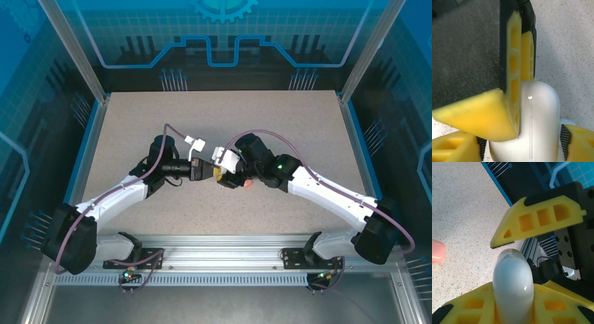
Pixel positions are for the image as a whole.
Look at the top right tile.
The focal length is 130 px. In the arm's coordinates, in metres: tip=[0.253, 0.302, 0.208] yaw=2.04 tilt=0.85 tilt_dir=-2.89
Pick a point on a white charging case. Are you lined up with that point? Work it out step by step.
White charging case: pixel (539, 111)
Going straight down, the gripper lands at: (523, 131)
Offset right in the image ≈ 0.005 m
Offset up in the image ≈ 0.011 m
Image right, in the arm's axes = (cos(yaw), sin(yaw)) = (cos(2.04), sin(2.04)) = (-0.452, 0.892)
Image up, in the arm's axes = (-sin(yaw), cos(yaw)) = (-0.892, -0.452)
Move = offset right × image right + offset up × image up = 0.005 × (-0.452, 0.892) + 0.011 × (-0.892, -0.452) = (-0.012, -0.001) m
Goal = tip + move = (0.253, 0.302) + (-0.012, -0.001) = (0.241, 0.301) m
Distance to move = √((-0.012)² + (-0.001)²) = 0.012 m
Lined up (within 0.02 m)? 0.012 < 0.02, so yes
